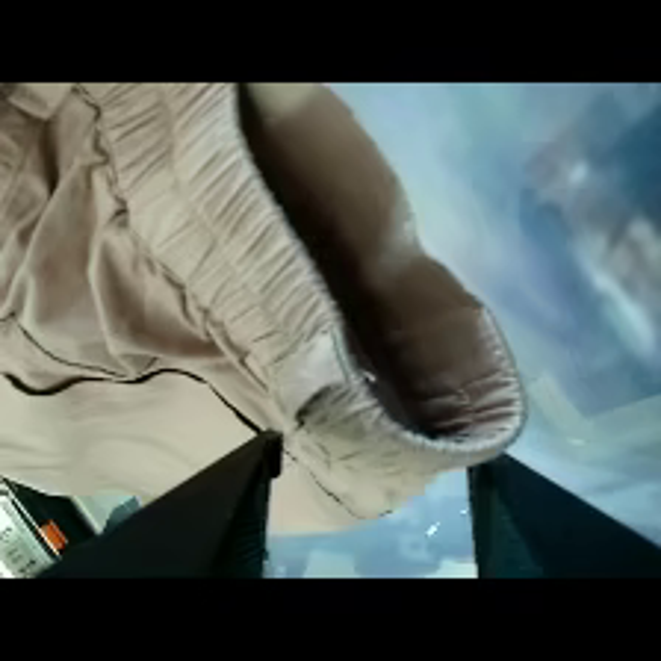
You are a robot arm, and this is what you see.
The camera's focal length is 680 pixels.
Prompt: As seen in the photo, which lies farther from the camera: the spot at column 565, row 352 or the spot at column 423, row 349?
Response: spot at column 423, row 349

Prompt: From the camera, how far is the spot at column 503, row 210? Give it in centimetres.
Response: 12.6

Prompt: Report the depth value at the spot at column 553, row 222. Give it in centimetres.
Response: 12.0

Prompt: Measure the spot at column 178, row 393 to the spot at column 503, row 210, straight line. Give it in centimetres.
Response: 15.5

